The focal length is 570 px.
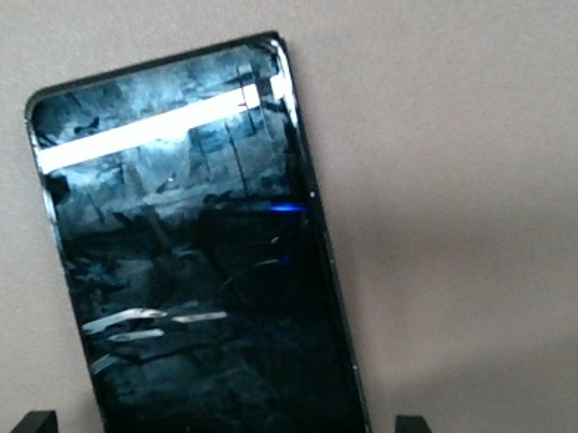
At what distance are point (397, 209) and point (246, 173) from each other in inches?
1.77

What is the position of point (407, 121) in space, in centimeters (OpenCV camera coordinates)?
(3.3, -2.6, 15.8)

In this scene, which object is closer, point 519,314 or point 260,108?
point 260,108

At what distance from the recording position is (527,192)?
160 mm

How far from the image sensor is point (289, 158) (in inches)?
5.64

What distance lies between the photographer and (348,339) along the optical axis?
0.149 m

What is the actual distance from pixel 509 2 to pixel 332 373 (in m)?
0.110

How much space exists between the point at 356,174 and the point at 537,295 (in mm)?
62

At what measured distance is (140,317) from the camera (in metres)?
0.147

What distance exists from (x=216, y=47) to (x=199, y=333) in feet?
0.238

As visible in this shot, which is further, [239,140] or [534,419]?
[534,419]

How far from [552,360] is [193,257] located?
4.17 inches

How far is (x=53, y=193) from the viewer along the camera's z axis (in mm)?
144

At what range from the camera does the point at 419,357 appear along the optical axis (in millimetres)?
164

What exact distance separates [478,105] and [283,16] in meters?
0.058

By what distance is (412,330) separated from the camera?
0.163 m

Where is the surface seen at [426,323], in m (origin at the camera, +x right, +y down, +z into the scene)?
(0.039, 0.030, 0.163)

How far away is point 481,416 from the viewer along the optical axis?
0.166 m

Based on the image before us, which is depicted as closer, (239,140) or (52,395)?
(239,140)

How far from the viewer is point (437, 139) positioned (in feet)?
0.521

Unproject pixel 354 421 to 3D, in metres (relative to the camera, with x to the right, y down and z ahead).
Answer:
(0.017, 0.054, 0.150)
